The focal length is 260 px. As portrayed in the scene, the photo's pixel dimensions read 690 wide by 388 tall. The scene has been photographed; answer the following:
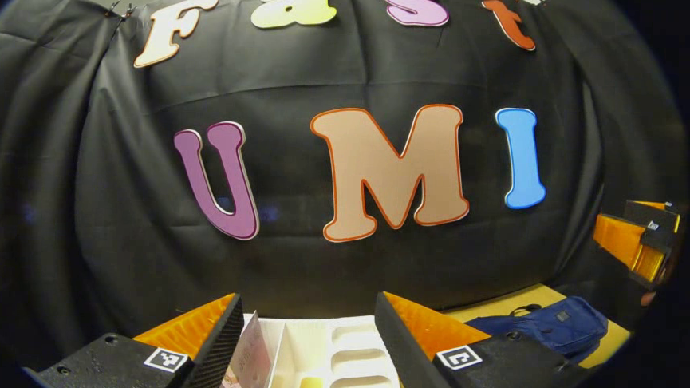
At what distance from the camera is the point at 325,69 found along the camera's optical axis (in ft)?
1.705

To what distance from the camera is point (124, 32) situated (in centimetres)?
43.6

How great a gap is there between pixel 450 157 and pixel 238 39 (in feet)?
2.023

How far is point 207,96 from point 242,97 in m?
0.092

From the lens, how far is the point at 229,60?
0.494 meters

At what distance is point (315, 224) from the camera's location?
550 mm

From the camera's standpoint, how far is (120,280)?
46.9 cm

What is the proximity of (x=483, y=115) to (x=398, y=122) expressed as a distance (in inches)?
9.82

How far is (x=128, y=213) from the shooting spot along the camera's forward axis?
0.492 m

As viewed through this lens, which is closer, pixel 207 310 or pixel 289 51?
pixel 207 310

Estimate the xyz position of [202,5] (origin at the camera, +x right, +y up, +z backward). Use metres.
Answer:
(-0.400, 0.652, -0.470)

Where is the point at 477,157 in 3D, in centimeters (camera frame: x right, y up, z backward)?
(33.0, 9.7, -56.5)

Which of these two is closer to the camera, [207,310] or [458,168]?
[207,310]

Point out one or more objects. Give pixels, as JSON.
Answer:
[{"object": "books", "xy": [248, 372]}]

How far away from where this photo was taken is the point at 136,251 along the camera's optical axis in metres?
0.500

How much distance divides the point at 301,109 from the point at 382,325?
502 millimetres

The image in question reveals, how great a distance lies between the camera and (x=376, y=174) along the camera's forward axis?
538 millimetres
